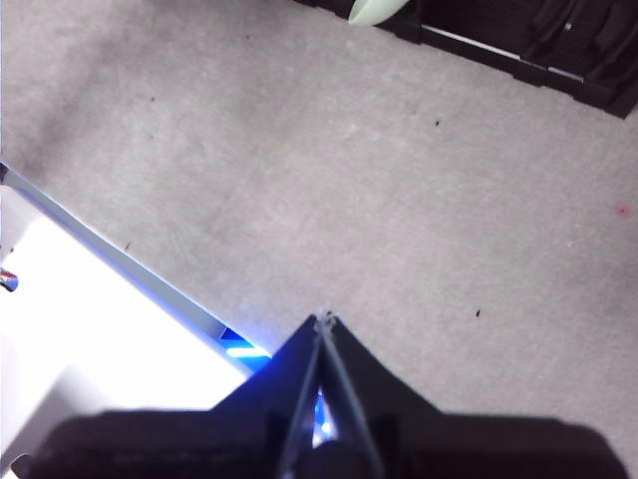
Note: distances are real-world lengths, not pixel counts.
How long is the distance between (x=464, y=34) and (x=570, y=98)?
0.335ft

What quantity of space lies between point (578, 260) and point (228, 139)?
330 mm

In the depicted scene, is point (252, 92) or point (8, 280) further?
point (8, 280)

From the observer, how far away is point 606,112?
0.35 meters

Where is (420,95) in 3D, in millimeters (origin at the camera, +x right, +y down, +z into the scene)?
(83, -127, 400)

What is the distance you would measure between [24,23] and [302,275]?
1.588ft

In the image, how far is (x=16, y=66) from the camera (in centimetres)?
54.6

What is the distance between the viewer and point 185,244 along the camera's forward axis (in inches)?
17.62

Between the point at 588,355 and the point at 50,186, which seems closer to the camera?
the point at 588,355

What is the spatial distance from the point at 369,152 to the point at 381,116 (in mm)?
34

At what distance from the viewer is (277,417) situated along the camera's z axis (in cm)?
6.6

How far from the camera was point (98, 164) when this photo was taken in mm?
491

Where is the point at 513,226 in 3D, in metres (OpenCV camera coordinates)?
(0.151, -0.010, 0.363)

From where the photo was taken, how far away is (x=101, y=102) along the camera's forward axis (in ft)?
1.65

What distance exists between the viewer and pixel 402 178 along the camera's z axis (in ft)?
1.30

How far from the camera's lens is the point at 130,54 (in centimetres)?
49.9

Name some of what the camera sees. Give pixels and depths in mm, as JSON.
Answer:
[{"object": "rack", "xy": [509, 44], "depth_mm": 375}]

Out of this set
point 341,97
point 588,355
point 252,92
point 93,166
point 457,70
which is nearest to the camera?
point 588,355
